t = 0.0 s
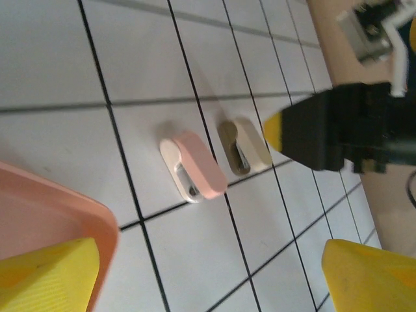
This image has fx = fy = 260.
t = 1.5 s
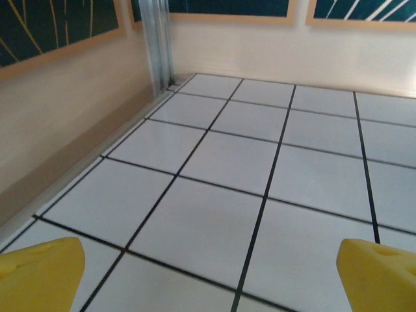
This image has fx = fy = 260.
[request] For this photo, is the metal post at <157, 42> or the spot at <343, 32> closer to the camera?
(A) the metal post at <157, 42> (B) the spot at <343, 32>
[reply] (B) the spot at <343, 32>
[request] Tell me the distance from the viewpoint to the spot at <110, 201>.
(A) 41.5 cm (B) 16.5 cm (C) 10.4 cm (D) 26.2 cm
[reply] (D) 26.2 cm
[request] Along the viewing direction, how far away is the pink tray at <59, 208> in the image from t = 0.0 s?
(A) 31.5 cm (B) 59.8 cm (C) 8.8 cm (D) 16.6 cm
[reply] (D) 16.6 cm
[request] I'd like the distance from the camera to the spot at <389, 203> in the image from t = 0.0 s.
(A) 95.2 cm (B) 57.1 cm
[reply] (B) 57.1 cm
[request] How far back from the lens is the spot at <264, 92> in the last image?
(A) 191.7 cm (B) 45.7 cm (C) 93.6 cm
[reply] (B) 45.7 cm
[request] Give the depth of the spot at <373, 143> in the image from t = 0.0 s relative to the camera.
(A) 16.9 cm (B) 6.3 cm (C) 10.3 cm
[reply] (A) 16.9 cm
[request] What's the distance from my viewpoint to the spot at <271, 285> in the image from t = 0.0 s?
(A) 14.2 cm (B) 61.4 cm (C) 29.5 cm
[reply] (C) 29.5 cm
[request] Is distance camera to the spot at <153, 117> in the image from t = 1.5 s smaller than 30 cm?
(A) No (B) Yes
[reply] (A) No
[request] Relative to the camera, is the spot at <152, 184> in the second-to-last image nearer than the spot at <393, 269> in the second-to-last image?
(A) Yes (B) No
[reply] (B) No
